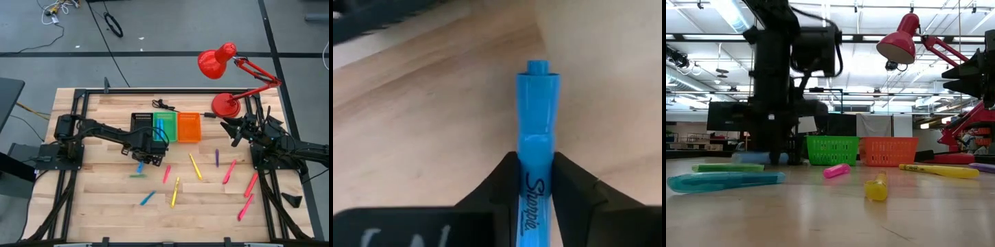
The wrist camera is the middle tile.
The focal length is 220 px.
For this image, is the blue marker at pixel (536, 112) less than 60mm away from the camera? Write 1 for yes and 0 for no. 0
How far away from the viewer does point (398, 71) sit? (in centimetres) 11.1cm
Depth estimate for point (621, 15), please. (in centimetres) 9.5cm
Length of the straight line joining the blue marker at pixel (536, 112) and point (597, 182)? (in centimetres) 3.4cm
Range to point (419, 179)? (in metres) 0.129m
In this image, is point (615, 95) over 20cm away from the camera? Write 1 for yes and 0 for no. 0
